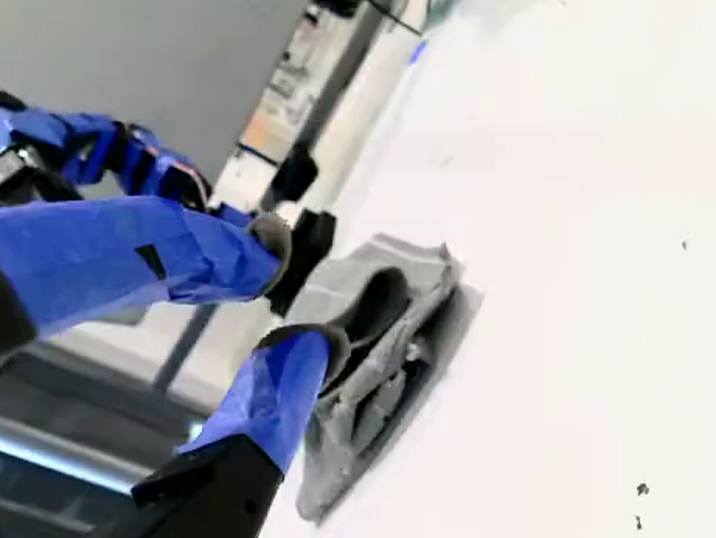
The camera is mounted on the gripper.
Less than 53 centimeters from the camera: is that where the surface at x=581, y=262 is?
yes

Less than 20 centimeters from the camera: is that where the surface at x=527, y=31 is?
no

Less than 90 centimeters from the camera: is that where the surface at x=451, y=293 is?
yes

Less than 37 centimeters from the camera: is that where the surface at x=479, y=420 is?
yes

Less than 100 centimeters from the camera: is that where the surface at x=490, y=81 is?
yes

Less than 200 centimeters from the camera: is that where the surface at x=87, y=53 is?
yes

